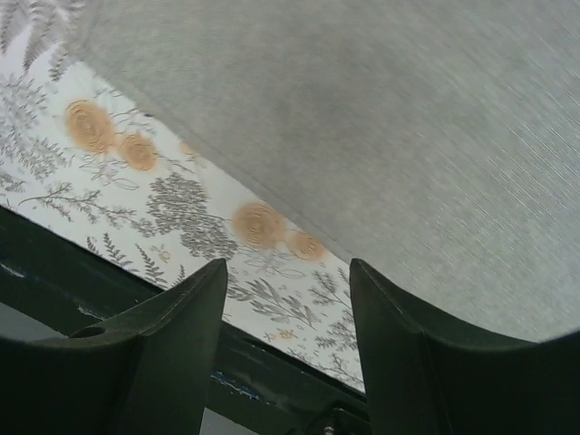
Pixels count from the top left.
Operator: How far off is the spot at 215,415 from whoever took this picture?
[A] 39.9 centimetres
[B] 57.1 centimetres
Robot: A
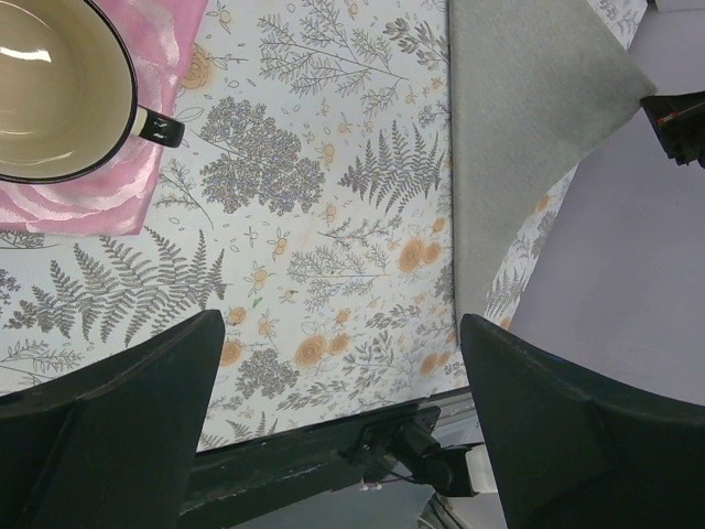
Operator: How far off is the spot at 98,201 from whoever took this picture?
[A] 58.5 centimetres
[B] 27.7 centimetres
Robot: B
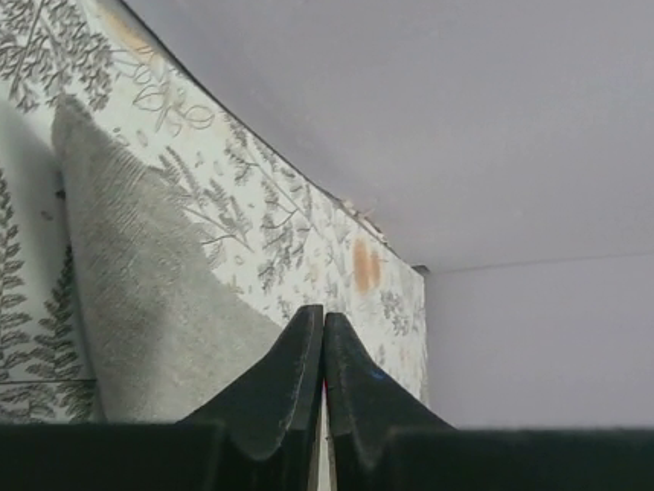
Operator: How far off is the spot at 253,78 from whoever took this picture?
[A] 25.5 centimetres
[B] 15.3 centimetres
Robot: A
